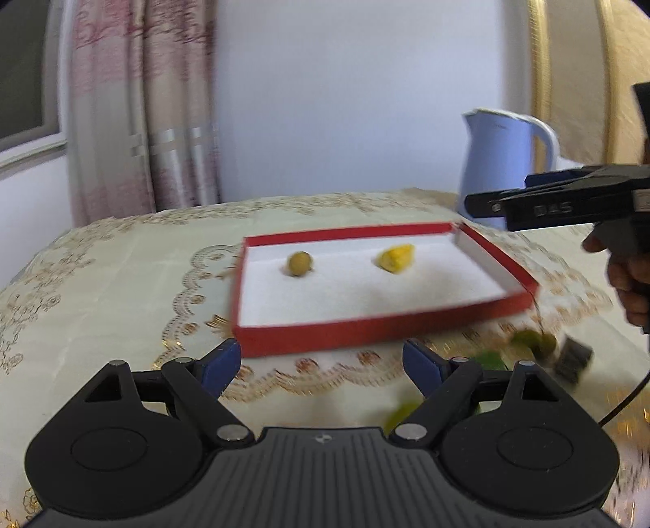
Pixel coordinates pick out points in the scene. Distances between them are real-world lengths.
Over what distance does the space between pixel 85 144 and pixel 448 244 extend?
0.931 meters

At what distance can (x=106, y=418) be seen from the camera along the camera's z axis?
0.054 m

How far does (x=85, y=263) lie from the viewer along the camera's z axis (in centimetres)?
39.5

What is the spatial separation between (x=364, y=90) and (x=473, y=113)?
0.678 m

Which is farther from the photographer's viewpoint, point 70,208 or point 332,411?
point 70,208

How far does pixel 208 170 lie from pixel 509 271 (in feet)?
3.661

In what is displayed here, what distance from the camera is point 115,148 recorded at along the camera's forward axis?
2.170ft

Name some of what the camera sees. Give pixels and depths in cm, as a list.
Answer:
- embroidered tablecloth (102, 276): 36.0 cm
- ridged fruit (395, 258): 35.5 cm
- round fruit (300, 263): 34.8 cm

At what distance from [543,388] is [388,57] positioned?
123.1cm

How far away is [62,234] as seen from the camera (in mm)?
517

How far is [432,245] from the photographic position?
432 millimetres

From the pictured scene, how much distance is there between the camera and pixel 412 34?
859 mm

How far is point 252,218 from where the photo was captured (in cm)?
53.2

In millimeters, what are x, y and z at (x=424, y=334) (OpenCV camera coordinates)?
(93, 60, 264)

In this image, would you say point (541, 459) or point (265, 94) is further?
point (265, 94)

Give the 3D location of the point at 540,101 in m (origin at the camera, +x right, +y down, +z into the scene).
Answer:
(0.743, -0.575, 0.717)

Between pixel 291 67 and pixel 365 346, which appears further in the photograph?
pixel 291 67

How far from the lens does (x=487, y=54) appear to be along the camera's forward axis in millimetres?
783
